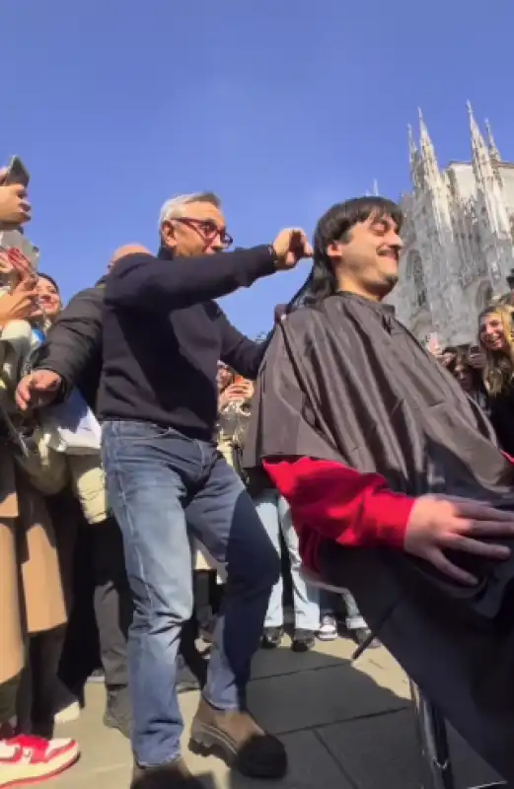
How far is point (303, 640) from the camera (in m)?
3.54
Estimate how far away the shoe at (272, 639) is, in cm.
365.3
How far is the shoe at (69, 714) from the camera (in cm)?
270.3
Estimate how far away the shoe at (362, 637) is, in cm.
361.3
